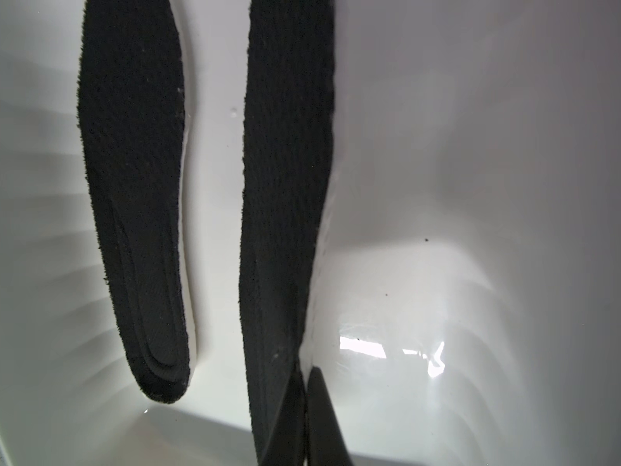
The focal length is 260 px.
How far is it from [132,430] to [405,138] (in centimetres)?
25.3

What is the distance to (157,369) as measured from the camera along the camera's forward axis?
0.171m

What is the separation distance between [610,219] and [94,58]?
0.789 ft

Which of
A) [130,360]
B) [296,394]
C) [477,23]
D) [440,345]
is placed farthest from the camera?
[130,360]

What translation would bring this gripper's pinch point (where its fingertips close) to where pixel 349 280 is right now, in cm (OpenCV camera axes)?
(2.2, -2.9, 3.8)

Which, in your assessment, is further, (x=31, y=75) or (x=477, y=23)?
(x=31, y=75)

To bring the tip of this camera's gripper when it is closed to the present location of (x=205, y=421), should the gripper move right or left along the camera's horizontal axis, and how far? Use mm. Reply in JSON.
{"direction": "left", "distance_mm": 74}

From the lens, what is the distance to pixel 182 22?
0.123 meters

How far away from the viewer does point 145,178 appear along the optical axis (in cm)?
14.0

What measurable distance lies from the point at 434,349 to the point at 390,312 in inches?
1.00

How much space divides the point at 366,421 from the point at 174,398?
0.395 feet

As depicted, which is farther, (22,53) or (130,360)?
(130,360)

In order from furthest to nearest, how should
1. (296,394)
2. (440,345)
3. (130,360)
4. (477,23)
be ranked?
(130,360) → (440,345) → (477,23) → (296,394)

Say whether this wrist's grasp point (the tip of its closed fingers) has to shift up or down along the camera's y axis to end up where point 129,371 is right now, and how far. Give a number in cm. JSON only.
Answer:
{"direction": "down", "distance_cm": 4.3}

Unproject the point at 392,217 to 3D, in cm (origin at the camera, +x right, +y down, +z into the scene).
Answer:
(3.7, -0.7, 12.0)

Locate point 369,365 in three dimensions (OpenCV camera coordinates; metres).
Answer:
(0.031, 0.066, 0.140)

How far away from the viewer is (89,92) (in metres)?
0.139

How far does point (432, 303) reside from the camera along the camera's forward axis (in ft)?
0.403

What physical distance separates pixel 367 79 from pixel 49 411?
0.237 meters

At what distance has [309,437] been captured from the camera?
0.066 m

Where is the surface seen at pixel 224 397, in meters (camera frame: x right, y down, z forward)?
(-0.059, 0.104, 0.175)

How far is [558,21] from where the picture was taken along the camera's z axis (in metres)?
0.092

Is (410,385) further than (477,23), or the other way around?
(410,385)

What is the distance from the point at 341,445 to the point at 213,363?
13.5 centimetres

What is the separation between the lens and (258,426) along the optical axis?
13.6 cm

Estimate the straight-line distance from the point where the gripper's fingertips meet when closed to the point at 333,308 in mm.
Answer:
48

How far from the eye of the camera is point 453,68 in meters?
0.100
